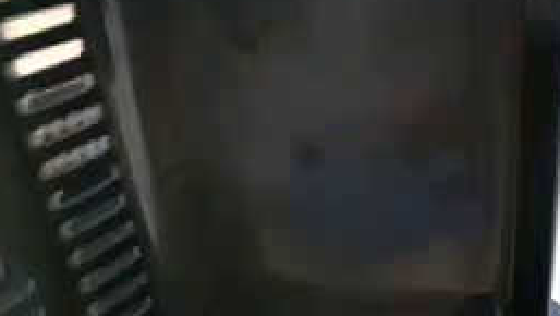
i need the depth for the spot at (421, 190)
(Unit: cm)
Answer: Approximately 16.3 centimeters.
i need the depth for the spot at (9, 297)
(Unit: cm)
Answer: Approximately 17.5 centimeters.
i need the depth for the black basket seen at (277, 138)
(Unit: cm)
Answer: Approximately 17.6 centimeters.
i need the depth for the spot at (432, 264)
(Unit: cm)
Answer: Approximately 17.0 centimeters.
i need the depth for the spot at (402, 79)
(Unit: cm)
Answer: Approximately 15.5 centimeters.
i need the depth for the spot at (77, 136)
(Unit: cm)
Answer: Approximately 18.8 centimeters.
